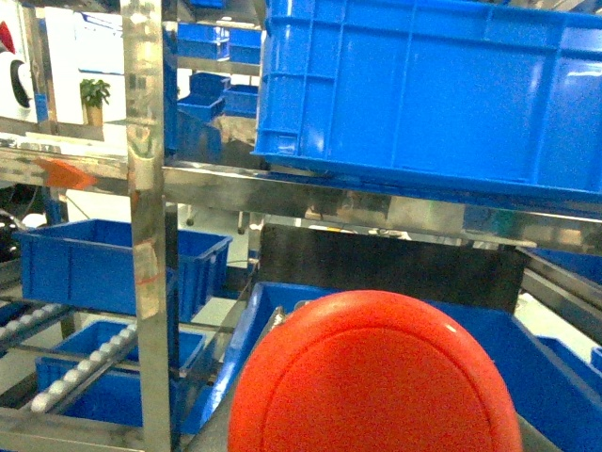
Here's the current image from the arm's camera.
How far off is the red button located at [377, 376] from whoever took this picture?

Roughly 7.0 cm from the viewpoint.

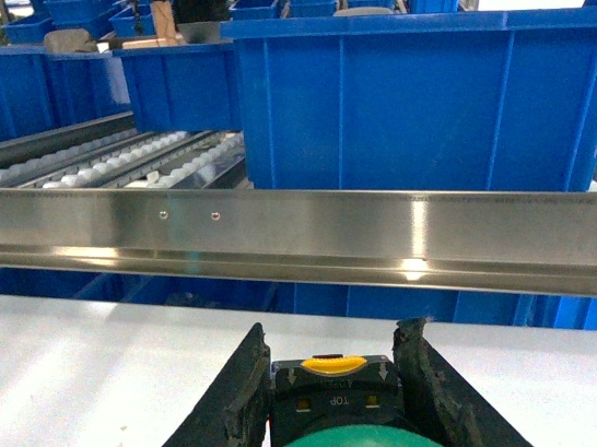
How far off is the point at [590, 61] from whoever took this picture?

Roughly 35.2 cm from the viewpoint.

